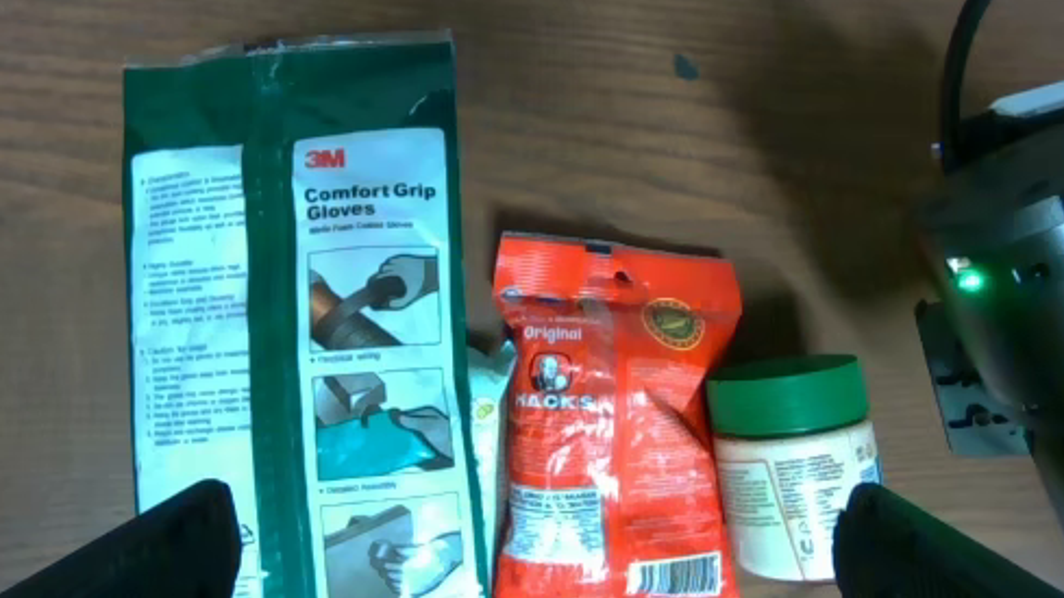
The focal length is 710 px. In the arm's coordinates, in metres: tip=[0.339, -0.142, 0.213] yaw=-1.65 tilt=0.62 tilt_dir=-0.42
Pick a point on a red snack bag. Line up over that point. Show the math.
Red snack bag: at (616, 422)
Where the gripper would land: (419, 417)
Offset right in the picture ~ 0.083 m
Offset up in the picture ~ -0.003 m
Picture right, in the arm's axes = (cos(yaw), sin(yaw)) = (cos(-1.65), sin(-1.65)) = (-0.079, -0.997)
Picture up, in the arm's axes = (-sin(yaw), cos(yaw)) = (0.997, -0.079)
Move = offset right * picture right + offset up * picture up = 0.083 * (-0.079, -0.997) + (-0.003) * (0.997, -0.079) = (-0.010, -0.083) m
Target = tip + move = (0.339, -0.142) + (-0.010, -0.083) = (0.329, -0.225) m
Length of the move = sqrt((-0.010)**2 + (-0.083)**2) = 0.084 m
Lined up already (within 0.02 m)? 0.084 >= 0.02, so no
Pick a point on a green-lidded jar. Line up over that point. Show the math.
Green-lidded jar: at (786, 468)
Where the gripper would land: (419, 417)
Offset right in the picture ~ 0.143 m
Offset up in the picture ~ -0.020 m
Picture right, in the arm's axes = (cos(yaw), sin(yaw)) = (cos(-1.65), sin(-1.65)) = (-0.079, -0.997)
Picture up, in the arm's axes = (-sin(yaw), cos(yaw)) = (0.997, -0.079)
Move = offset right * picture right + offset up * picture up = 0.143 * (-0.079, -0.997) + (-0.020) * (0.997, -0.079) = (-0.031, -0.141) m
Target = tip + move = (0.339, -0.142) + (-0.031, -0.141) = (0.308, -0.283) m
Length of the move = sqrt((-0.031)**2 + (-0.141)**2) = 0.144 m
Lined up already (within 0.02 m)? 0.144 >= 0.02, so no
